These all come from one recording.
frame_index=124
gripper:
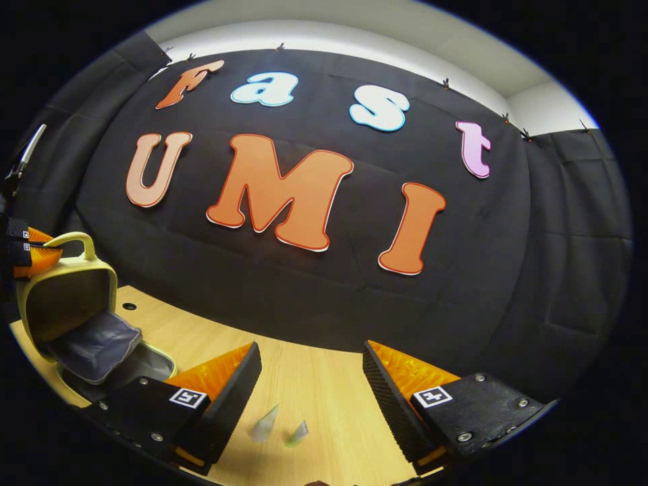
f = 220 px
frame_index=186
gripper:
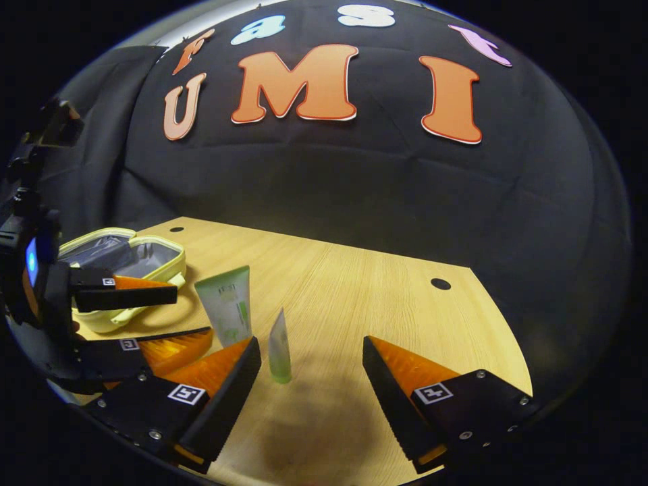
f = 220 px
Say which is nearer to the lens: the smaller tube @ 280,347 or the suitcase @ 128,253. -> smaller tube
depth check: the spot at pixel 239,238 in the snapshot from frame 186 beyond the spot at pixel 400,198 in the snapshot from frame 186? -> Yes.
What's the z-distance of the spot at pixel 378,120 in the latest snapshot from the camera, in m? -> 0.415
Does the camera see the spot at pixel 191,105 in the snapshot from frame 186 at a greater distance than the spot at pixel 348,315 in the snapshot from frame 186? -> Yes.
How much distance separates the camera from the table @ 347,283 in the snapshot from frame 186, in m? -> 0.444
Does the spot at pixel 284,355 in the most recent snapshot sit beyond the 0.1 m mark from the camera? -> Yes.
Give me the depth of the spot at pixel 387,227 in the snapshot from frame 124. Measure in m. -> 0.584
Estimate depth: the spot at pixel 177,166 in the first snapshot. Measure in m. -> 0.518
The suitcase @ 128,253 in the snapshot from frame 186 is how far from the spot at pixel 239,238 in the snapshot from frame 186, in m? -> 0.334
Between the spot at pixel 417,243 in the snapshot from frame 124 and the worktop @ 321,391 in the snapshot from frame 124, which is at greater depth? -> spot at pixel 417,243 in the snapshot from frame 124
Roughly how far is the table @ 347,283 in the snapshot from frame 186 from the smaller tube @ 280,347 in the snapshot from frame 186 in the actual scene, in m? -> 0.271
